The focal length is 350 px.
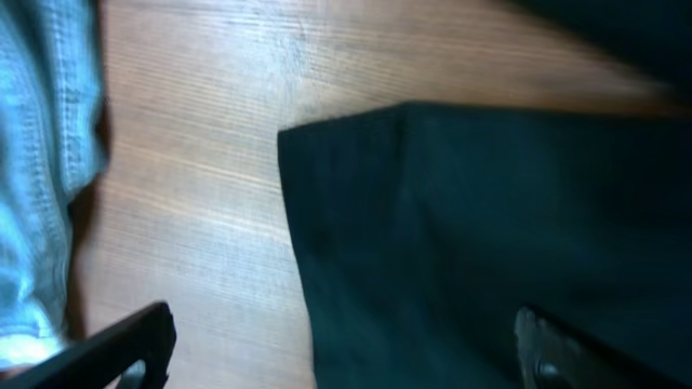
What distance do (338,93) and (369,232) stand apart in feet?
0.205

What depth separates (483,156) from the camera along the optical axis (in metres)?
0.139

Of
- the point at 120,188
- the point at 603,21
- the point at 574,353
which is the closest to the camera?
the point at 574,353

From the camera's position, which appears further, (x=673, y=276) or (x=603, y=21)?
(x=673, y=276)

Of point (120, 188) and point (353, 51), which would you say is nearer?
point (353, 51)

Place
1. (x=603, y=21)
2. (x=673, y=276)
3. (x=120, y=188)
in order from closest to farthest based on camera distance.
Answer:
1. (x=603, y=21)
2. (x=673, y=276)
3. (x=120, y=188)

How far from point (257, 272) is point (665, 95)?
185mm

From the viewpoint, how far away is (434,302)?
16.4 centimetres

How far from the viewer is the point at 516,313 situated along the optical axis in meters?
0.158

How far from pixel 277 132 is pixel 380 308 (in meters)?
0.096

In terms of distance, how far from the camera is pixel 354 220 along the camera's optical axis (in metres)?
0.160

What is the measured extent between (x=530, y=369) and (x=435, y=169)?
3.14 inches

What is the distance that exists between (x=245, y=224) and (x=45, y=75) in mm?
107

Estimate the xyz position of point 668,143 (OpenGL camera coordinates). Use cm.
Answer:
(11.4, 1.9, -12.3)

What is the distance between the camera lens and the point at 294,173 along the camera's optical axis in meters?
0.159

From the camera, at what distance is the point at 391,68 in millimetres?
136

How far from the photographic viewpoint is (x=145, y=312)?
0.084 meters

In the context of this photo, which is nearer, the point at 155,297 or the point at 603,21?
the point at 603,21

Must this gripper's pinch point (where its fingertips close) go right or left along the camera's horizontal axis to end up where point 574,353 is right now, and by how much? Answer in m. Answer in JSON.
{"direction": "right", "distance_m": 0.047}

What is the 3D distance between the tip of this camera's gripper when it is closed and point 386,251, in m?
0.069

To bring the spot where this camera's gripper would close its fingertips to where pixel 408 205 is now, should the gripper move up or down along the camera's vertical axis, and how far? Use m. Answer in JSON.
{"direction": "up", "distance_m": 0.029}

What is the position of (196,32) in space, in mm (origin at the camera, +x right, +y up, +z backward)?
(-64, 69, -148)

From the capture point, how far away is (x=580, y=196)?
0.444 ft

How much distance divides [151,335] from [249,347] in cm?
13.1

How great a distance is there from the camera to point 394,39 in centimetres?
13.2

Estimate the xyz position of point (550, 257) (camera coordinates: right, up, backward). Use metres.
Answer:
(0.085, -0.026, -0.146)

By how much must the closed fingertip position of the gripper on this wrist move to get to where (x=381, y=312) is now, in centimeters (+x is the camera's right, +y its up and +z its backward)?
(1.7, -2.3, -7.5)
